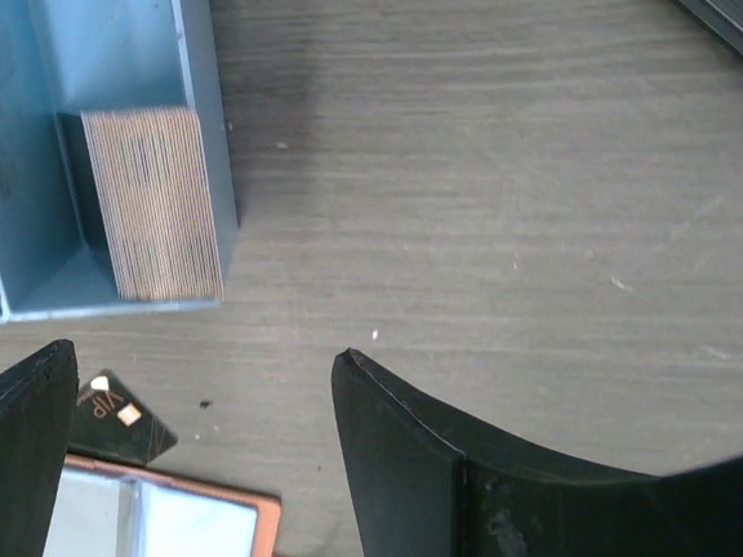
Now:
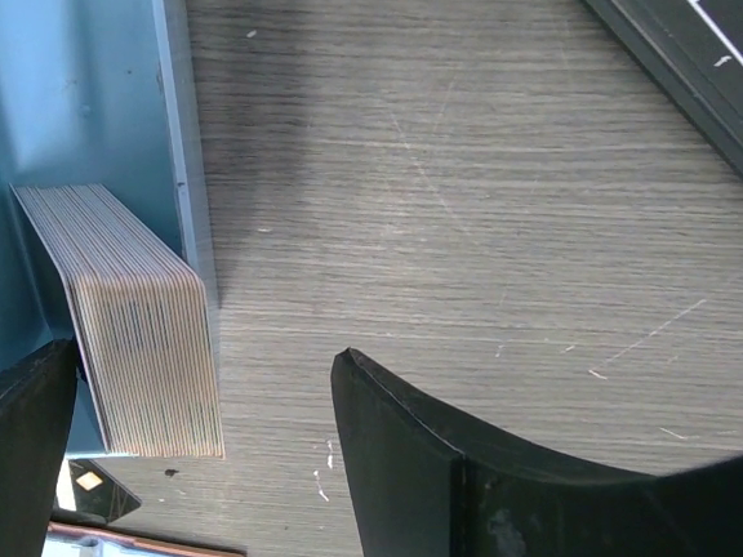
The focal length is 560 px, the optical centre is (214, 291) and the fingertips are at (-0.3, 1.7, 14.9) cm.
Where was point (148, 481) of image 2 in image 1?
[184, 414]
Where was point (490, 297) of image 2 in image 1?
[500, 203]
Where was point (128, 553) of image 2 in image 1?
[166, 493]
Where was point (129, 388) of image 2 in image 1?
[139, 232]
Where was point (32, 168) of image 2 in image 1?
[78, 98]
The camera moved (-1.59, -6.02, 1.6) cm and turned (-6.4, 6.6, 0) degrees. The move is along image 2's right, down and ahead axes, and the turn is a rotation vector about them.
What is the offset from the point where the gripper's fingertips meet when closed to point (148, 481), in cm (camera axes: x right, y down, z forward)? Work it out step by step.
In image 1: (184, 414)
Lens distortion: small
With the camera's turn undone = (184, 414) rotated by (6.4, -6.6, 0) degrees = (120, 351)
Disparity in y = 351 - 481 = -130 px
Pixels from centre = 351 - 291 = 60 px
Depth = (focal length * move down - pixels from centre * move ahead) / disparity = (560 * (-6.02) - 60 * 1.6) / (-130) = (-3371.2 - 96) / (-130) = -3467.2 / (-130) = 26.7 cm
Right of the camera = (x - centre x) * depth / focal length = (148 - 214) * 26.7 / 560 = -3.1 cm
Down from the camera = (y - centre y) * depth / focal length = (481 - 291) * 26.7 / 560 = 9.1 cm
Offset = (right, down, depth) - fingertips = (-3.1, 9.1, 26.7) - (-0.3, 1.7, 14.9) = (-2.8, 7.4, 11.8) cm
Between the fingers? no
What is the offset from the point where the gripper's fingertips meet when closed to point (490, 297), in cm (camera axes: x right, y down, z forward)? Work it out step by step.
In image 1: (500, 203)
Lens distortion: small
With the camera's turn undone = (500, 203) rotated by (6.4, -6.6, 0) degrees = (428, 144)
Disparity in y = 144 - 297 = -153 px
Pixels from centre = 144 - 291 = -147 px
Depth = (focal length * move down - pixels from centre * move ahead) / disparity = (560 * (-6.02) - (-147) * 1.6) / (-153) = (-3371.2 - (-235.2)) / (-153) = -3136 / (-153) = 20.5 cm
Right of the camera = (x - centre x) * depth / focal length = (490 - 214) * 20.5 / 560 = 10.1 cm
Down from the camera = (y - centre y) * depth / focal length = (297 - 291) * 20.5 / 560 = 0.2 cm
Offset = (right, down, depth) - fingertips = (10.1, 0.2, 20.5) - (-0.3, 1.7, 14.9) = (10.4, -1.5, 5.6) cm
Between the fingers? no
